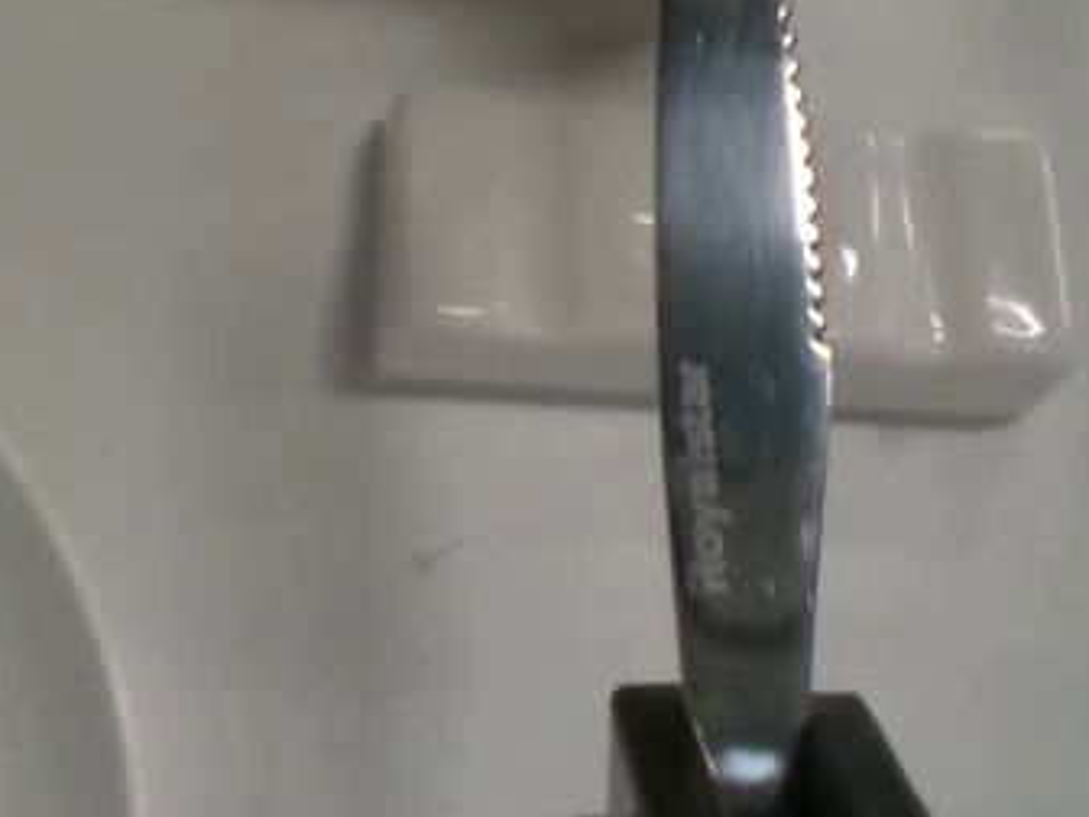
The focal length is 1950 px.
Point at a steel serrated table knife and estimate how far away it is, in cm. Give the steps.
Position in the image: (743, 322)
Endpoints: (660, 299), (819, 296)
Apparent size = sqrt((819 - 660)^2 + (299 - 296)^2) = 159 px
Physical size ≈ 1.4 cm
Depth = focal length * physical size / apparent size = 1950 * 1.4 / 159 = 17.2 cm
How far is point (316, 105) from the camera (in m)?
0.307
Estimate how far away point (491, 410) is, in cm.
29.9
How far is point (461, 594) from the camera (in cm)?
29.2
